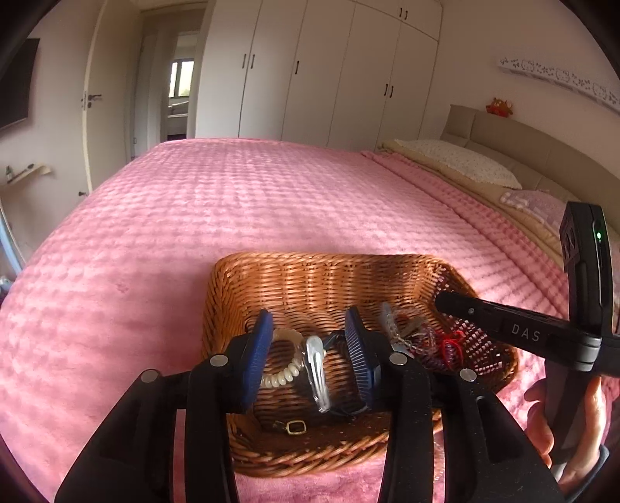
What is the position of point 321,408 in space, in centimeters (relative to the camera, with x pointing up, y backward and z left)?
(-11.0, -14.7, -0.9)

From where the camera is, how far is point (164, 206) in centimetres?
39.0

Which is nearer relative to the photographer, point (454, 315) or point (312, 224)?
point (454, 315)

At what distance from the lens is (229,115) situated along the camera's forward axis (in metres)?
1.546

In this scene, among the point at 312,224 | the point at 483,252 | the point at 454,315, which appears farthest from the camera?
the point at 483,252

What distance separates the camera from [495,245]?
1.878ft

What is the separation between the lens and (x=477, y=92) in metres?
1.235

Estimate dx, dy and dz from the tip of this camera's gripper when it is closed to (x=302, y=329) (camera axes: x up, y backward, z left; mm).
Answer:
(-37, -97, 7)

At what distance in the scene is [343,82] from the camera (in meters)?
1.590

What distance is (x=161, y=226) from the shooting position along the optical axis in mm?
336

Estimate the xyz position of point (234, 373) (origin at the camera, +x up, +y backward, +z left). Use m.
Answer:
(-0.039, -0.070, 0.025)

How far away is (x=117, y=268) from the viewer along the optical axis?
241 millimetres

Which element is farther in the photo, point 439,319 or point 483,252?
point 483,252

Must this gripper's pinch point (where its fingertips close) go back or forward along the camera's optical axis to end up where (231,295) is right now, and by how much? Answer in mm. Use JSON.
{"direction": "forward", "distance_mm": 78}

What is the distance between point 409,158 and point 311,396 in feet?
4.494

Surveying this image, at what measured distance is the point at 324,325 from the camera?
23.6cm

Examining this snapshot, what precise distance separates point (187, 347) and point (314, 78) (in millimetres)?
2020

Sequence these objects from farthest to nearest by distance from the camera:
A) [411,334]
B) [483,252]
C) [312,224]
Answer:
[483,252], [312,224], [411,334]

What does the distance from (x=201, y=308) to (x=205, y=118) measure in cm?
183.1

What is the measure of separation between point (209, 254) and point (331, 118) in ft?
6.240

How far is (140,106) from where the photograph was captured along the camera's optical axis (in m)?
2.251

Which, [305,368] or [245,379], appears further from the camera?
[305,368]

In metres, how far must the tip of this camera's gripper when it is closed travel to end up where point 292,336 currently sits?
0.061

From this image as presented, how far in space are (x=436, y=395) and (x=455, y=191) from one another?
1031mm

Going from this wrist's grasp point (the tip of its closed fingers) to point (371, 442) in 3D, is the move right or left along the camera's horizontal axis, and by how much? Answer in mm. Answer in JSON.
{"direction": "right", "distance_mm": 36}

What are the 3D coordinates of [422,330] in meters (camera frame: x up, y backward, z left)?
(-0.080, -0.228, -0.121)

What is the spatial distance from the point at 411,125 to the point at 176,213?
235.5 centimetres
